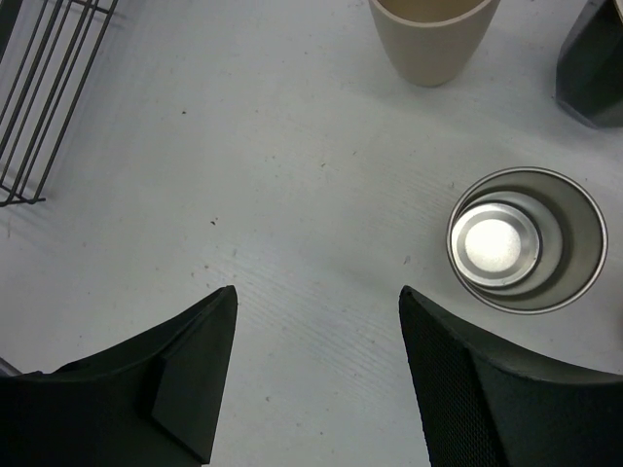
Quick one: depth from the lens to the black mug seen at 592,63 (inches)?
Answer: Depth: 8.0 in.
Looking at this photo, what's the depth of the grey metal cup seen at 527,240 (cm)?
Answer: Its depth is about 27.2 cm.
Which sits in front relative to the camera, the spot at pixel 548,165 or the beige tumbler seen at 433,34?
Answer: The beige tumbler seen at 433,34.
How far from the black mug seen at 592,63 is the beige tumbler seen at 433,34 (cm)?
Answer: Estimated: 8.8 cm.
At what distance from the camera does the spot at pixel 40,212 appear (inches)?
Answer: Somewhere near 15.0 in.
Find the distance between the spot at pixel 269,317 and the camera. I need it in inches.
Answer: The camera is 12.5 in from the spot at pixel 269,317.
